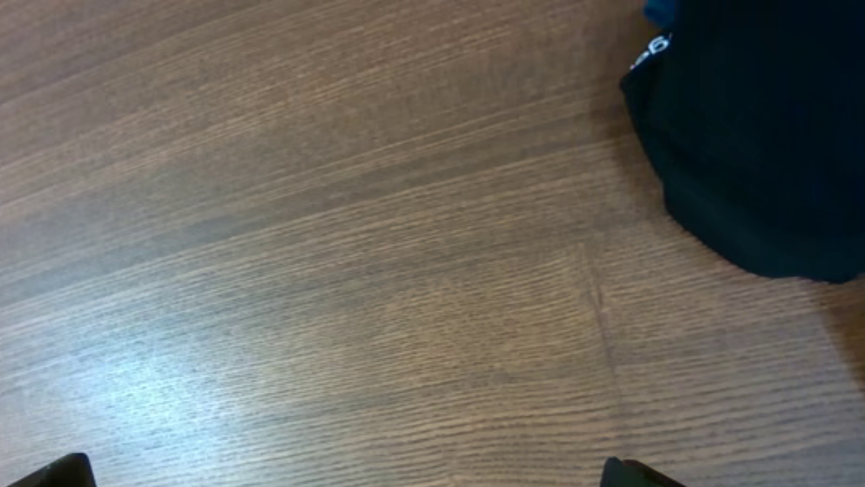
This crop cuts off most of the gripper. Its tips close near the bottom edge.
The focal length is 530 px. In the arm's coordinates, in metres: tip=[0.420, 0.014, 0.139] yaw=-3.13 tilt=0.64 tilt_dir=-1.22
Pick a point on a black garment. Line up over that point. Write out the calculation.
Black garment: at (754, 99)
Going straight down, the gripper lands at: (437, 421)
Offset right in the image ≈ 0.126 m
Offset up in the image ≈ 0.126 m
Image right, in the arm's axes = (cos(yaw), sin(yaw)) = (cos(-3.13), sin(-3.13)) = (-1.000, -0.012)
Image up, in the arm's axes = (-sin(yaw), cos(yaw)) = (0.012, -1.000)
Move = offset right × image right + offset up × image up = 0.126 × (-1.000, -0.012) + 0.126 × (0.012, -1.000) = (-0.124, -0.128) m
Target = tip + move = (0.420, 0.014) + (-0.124, -0.128) = (0.296, -0.114) m
Length of the move = √((-0.124)² + (-0.128)²) = 0.178 m
Lined up to begin with (within 0.02 m)? 0.178 ≥ 0.02, so no
